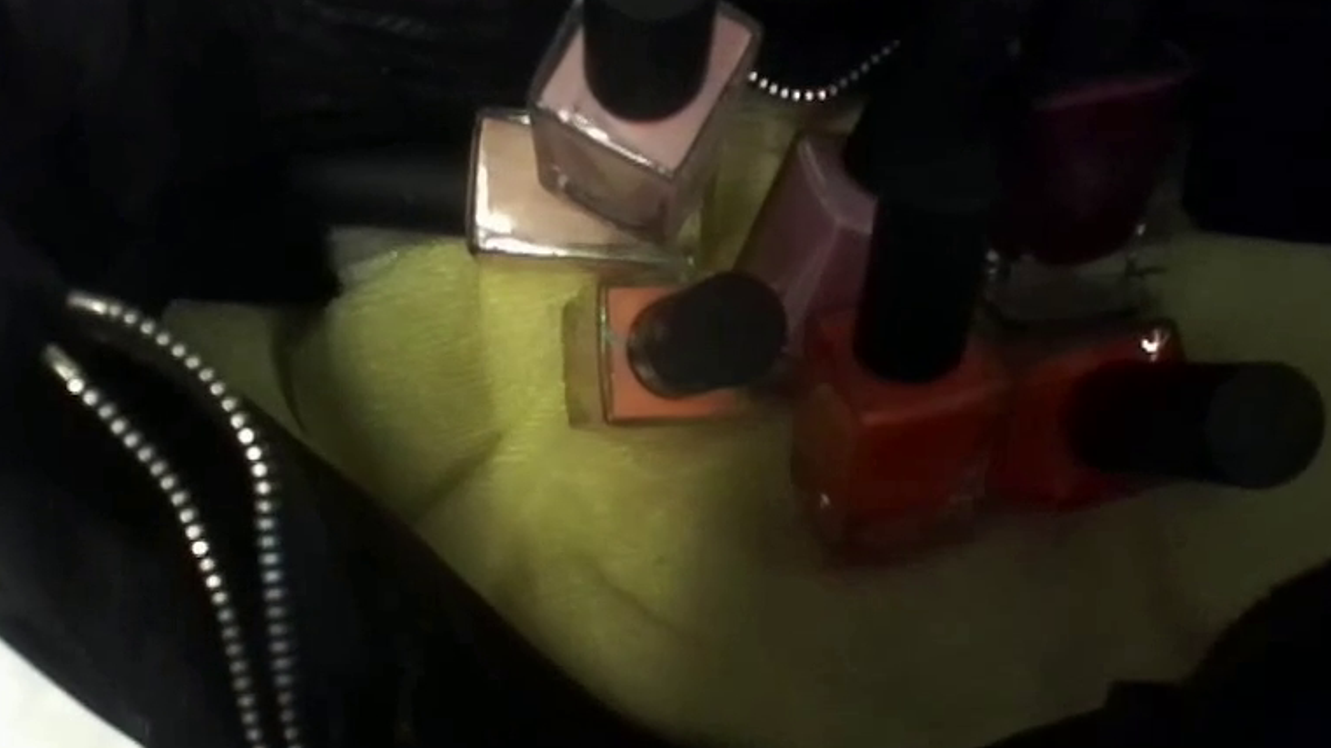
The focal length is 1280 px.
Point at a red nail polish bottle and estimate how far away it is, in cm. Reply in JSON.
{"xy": [1134, 416], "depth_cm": 19.0}
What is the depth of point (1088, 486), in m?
0.21
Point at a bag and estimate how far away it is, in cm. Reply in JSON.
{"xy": [100, 62], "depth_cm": 17.1}
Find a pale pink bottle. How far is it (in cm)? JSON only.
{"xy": [653, 53], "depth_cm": 16.2}
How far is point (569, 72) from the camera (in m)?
0.19
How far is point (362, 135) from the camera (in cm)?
23.0
